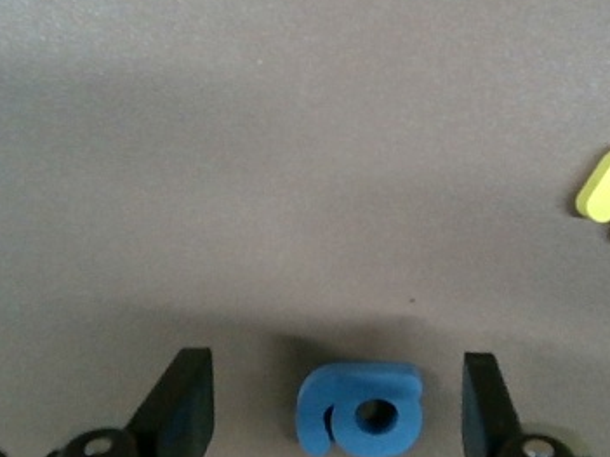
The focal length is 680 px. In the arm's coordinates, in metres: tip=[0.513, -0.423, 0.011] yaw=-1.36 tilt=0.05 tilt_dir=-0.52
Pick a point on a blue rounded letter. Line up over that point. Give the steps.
Blue rounded letter: pixel (360, 407)
Where the gripper would land: (338, 384)
Error right in the picture ≈ 0.005 m
Error up in the picture ≈ -0.009 m
Picture right, in the arm's axes = (cos(yaw), sin(yaw)) = (cos(-1.36), sin(-1.36)) = (0.209, -0.978)
Picture up, in the arm's axes = (-sin(yaw), cos(yaw)) = (0.978, 0.209)
Move = error right × picture right + error up × picture up = 0.005 × (0.209, -0.978) + (-0.009) × (0.978, 0.209) = (-0.008, -0.007) m
New position = tip + move = (0.513, -0.423) + (-0.008, -0.007) = (0.505, -0.430) m
Length of the move = √((-0.008)² + (-0.007)²) = 0.011 m
Lined up before the move (within 0.02 m)? 0.011 < 0.02, so yes
